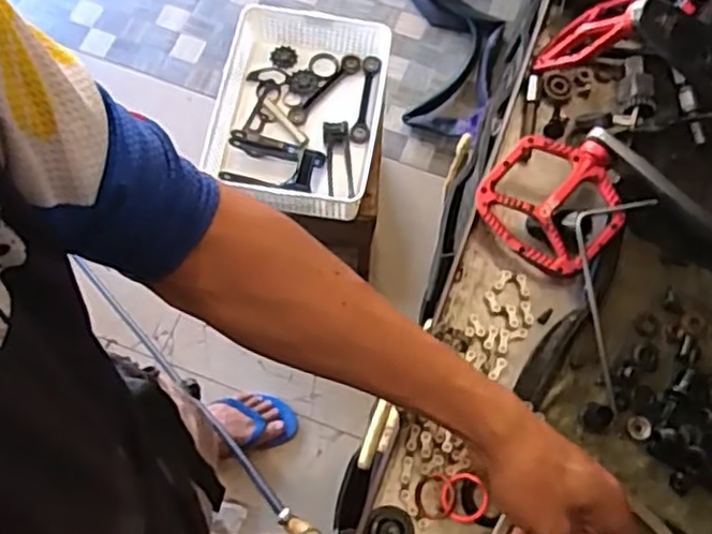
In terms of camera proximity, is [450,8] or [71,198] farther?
[450,8]

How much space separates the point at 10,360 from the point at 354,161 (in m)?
0.913

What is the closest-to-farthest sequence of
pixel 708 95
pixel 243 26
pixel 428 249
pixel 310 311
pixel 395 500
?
pixel 310 311 → pixel 395 500 → pixel 708 95 → pixel 243 26 → pixel 428 249

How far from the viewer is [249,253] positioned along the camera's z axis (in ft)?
1.426

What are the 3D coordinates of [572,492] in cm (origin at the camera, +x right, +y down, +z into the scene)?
(13.1, 13.7, 44.7)

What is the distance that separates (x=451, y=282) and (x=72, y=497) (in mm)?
372

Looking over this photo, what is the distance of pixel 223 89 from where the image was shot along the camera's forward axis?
1.236 meters

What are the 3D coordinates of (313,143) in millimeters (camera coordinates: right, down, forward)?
(-68, -198, 1175)

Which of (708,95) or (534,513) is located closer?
(534,513)

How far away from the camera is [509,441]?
1.479 feet

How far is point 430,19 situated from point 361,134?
28.31 inches

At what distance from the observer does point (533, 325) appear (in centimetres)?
62.5

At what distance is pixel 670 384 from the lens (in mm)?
612

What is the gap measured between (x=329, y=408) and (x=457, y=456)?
2.944ft

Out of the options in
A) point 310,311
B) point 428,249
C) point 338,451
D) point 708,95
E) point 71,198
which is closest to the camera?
point 71,198

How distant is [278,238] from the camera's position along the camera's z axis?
1.438 ft

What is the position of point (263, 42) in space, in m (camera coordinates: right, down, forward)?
(-0.156, -0.378, 1.240)

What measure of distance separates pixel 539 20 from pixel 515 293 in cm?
32.5

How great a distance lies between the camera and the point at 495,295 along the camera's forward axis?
2.071 ft

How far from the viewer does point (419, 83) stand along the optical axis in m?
1.718

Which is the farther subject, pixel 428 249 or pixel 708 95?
pixel 428 249

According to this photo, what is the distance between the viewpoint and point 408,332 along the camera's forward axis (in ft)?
1.502

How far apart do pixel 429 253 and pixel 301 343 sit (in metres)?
1.214
